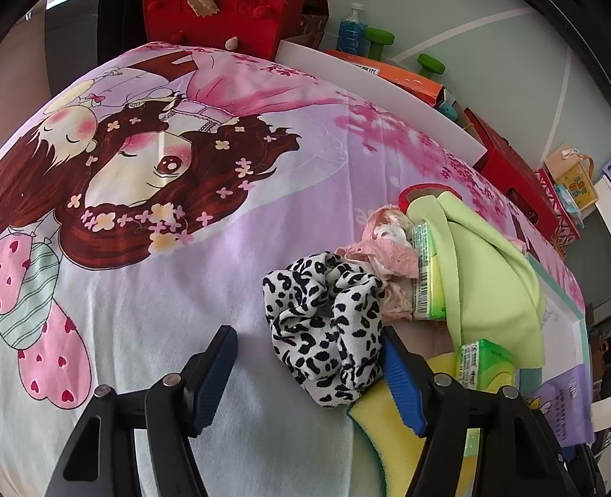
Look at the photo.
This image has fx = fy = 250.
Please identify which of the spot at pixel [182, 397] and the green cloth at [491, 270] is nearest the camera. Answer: the spot at pixel [182, 397]
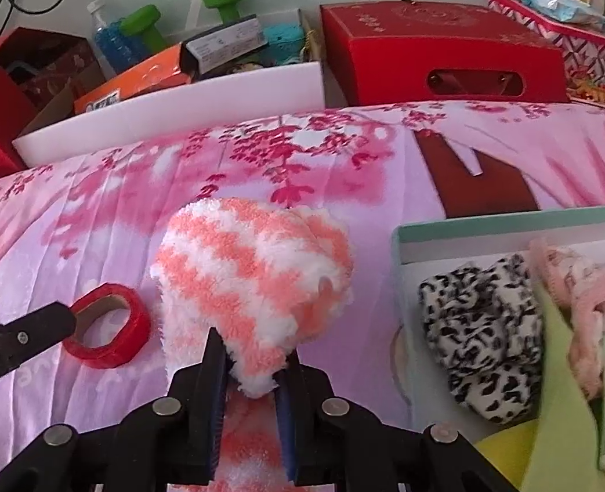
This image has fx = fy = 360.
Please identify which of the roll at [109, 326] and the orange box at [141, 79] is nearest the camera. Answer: the roll
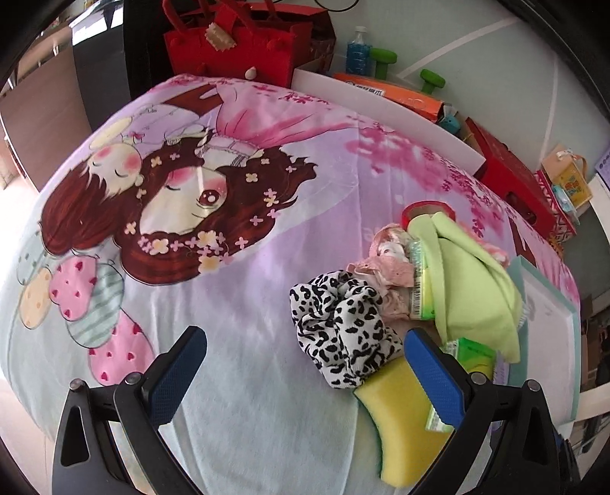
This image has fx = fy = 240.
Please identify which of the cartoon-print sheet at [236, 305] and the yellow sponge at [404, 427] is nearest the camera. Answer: the yellow sponge
